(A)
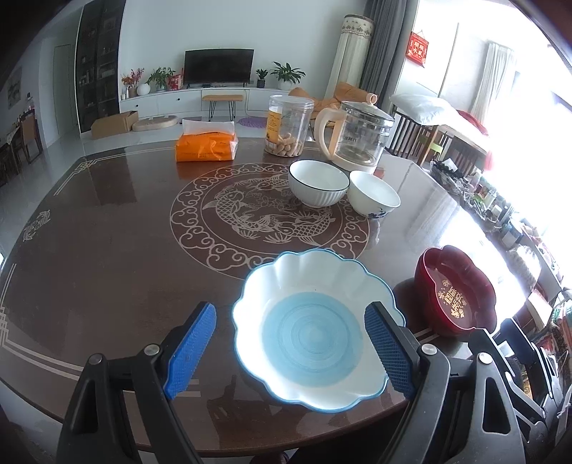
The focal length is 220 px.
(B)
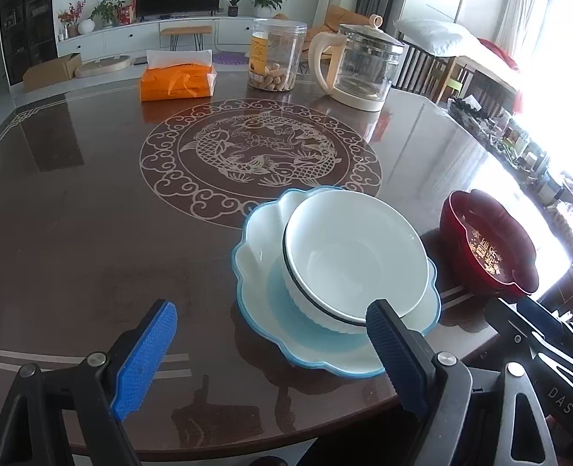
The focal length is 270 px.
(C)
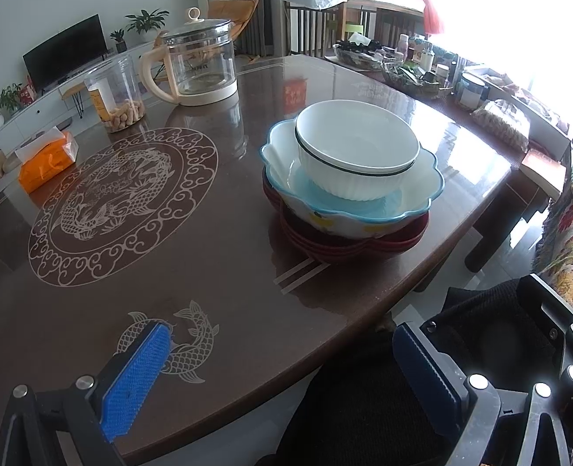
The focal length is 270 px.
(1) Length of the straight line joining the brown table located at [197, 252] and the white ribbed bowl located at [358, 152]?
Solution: 198 millimetres.
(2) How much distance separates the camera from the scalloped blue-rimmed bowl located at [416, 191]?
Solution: 230 millimetres.
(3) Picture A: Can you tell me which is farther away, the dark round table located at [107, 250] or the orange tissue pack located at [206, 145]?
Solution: The orange tissue pack.
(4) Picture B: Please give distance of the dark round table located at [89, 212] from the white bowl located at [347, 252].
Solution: 282 millimetres.
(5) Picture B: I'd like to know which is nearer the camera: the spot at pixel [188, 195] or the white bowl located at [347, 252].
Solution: The white bowl located at [347, 252].
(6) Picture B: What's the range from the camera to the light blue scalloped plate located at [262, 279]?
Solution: 227 millimetres.
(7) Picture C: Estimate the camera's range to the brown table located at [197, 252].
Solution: 284 millimetres.
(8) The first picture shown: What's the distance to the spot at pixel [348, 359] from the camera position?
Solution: 210 millimetres.
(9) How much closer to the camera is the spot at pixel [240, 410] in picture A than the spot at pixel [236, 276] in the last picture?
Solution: 99 millimetres.
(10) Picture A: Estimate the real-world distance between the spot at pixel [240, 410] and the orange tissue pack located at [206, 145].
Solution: 506 millimetres.
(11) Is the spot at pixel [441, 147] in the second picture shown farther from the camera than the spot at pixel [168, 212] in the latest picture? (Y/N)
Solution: Y.
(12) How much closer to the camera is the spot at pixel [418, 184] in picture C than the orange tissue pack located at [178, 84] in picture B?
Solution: 192 millimetres.
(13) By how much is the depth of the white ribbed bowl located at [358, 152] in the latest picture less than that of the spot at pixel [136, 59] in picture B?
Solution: 1718 millimetres.
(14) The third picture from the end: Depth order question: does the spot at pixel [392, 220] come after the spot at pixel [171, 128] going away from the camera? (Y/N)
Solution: N.
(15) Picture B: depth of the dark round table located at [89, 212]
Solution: 255 millimetres.
